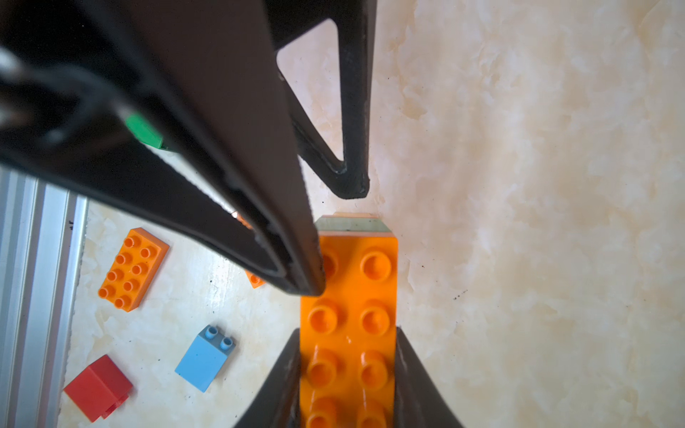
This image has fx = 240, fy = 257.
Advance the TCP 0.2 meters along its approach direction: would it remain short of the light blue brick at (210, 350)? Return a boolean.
False
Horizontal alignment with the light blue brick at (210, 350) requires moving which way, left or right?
Easy: left.
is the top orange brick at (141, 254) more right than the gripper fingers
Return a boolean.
False
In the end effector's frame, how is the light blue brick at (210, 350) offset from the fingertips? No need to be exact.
Go 12 centimeters left, 11 centimeters down and 7 centimeters forward.
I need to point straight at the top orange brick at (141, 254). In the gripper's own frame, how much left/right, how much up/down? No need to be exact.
The sideways and vertical offset from the gripper's axis to the top orange brick at (141, 254) is 18 centimeters left and 4 centimeters down.
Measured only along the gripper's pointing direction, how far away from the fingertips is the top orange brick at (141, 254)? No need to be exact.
Estimated 10 centimeters.
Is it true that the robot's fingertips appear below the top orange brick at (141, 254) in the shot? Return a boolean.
True.
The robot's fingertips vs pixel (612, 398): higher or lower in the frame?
The robot's fingertips are higher in the frame.
